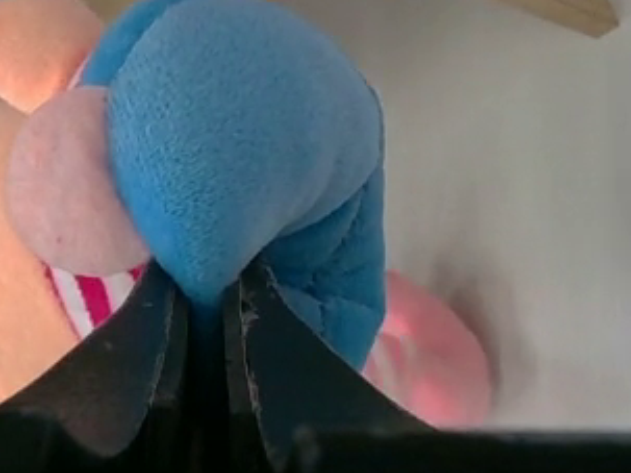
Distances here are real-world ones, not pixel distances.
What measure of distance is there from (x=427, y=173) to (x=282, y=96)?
0.431 metres

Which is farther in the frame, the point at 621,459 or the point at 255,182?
the point at 255,182

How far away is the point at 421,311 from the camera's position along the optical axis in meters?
0.483

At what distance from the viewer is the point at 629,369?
0.439 m

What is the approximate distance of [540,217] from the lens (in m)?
0.484

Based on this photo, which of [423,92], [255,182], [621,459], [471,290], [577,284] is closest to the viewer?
[621,459]

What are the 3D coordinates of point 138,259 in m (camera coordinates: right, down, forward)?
(-0.028, 0.003, 0.127)

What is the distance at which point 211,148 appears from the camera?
4.75 inches

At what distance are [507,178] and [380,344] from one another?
126 millimetres

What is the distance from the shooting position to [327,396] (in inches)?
3.24

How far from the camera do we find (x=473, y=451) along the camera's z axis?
0.035 m

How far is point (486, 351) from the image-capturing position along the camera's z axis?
19.99 inches

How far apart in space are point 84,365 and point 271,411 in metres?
0.024

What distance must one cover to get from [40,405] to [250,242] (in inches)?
2.01

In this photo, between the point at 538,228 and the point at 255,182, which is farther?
the point at 538,228

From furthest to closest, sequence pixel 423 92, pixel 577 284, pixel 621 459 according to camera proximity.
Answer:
pixel 423 92 > pixel 577 284 > pixel 621 459

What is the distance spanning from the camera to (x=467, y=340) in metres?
0.486

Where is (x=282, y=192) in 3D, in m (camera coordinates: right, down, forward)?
(-0.005, -0.007, 0.127)

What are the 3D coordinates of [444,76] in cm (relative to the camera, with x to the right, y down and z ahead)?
(8.5, -10.7, 54.7)

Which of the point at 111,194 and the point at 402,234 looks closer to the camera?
the point at 111,194

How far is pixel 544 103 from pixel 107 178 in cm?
40.4

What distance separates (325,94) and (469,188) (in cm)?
39.8

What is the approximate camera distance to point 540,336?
480mm
